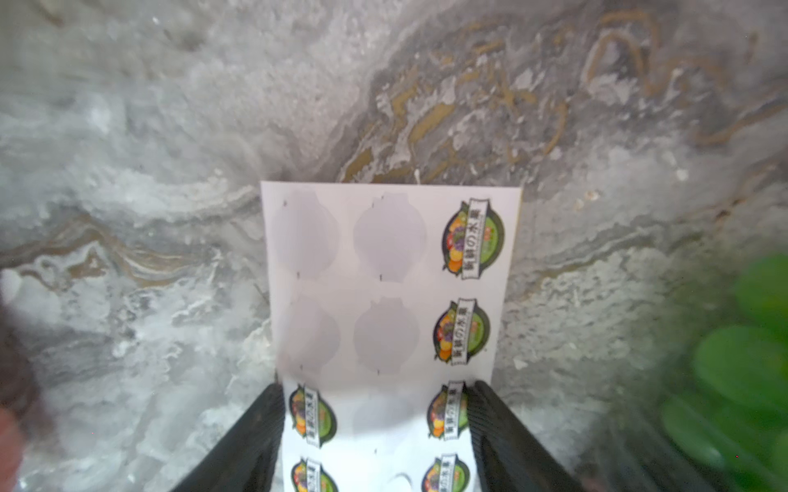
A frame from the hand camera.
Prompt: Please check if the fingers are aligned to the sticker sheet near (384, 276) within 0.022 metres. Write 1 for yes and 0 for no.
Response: 0

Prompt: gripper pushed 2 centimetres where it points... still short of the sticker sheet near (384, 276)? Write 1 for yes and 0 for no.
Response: 0

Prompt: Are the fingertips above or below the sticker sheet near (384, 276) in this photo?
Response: below

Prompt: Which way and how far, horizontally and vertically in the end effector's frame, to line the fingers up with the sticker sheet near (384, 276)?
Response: 0.001 metres right, 0.041 metres up

